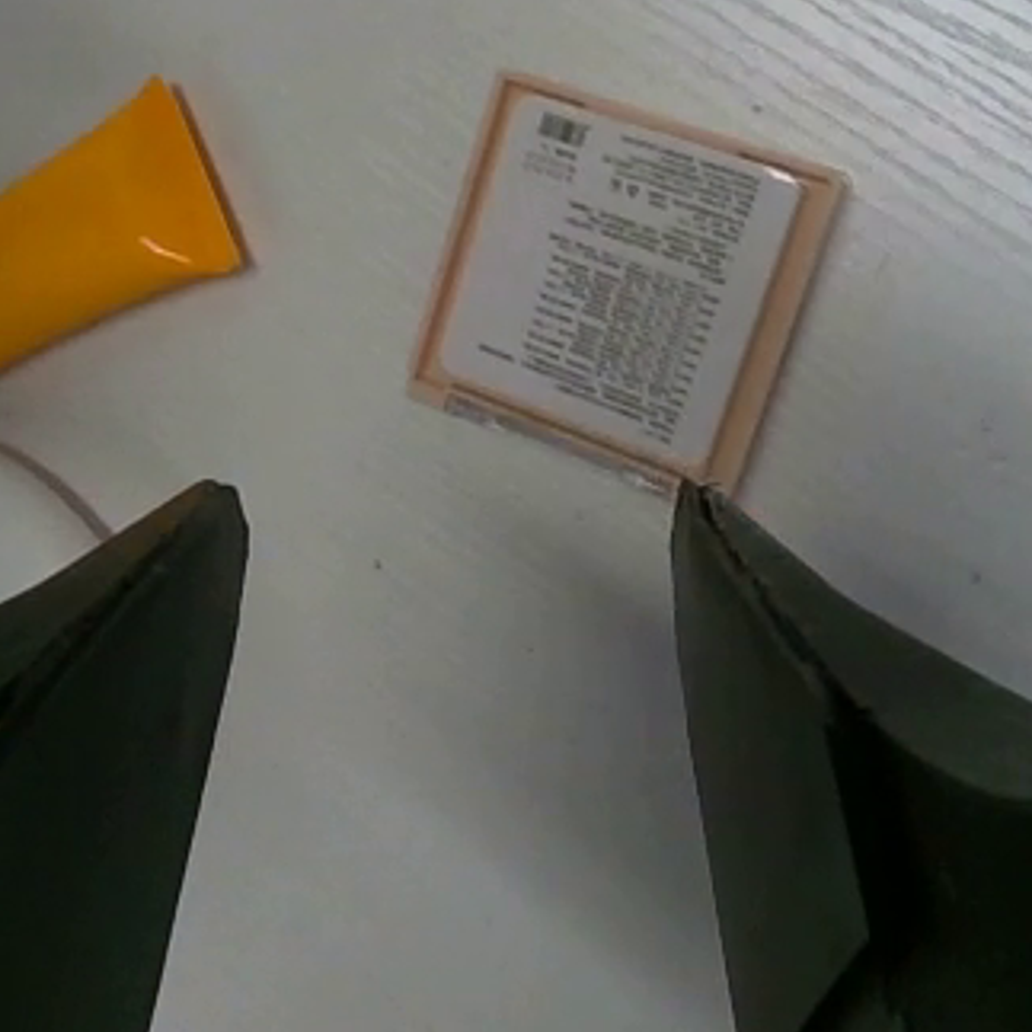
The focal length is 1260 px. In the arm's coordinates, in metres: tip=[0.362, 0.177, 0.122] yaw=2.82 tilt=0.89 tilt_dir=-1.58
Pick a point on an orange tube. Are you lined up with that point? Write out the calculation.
Orange tube: at (119, 218)
Going straight down, the gripper lands at: (657, 437)
Gap right in the image ~ -0.122 m
Gap up in the image ~ 0.043 m
Image right, in the arm's axes = (cos(yaw), sin(yaw)) = (cos(2.82), sin(2.82)) = (-0.949, 0.316)
Image up, in the arm's axes = (-sin(yaw), cos(yaw)) = (-0.316, -0.949)
Move = gap right * image right + gap up * image up = -0.122 * (-0.949, 0.316) + 0.043 * (-0.316, -0.949) = (0.102, -0.079) m
Target = tip + move = (0.362, 0.177) + (0.102, -0.079) = (0.464, 0.098) m
Distance to move = sqrt(0.102**2 + (-0.079)**2) = 0.129 m
Lined up (within 0.02 m)? 0.129 >= 0.02, so no
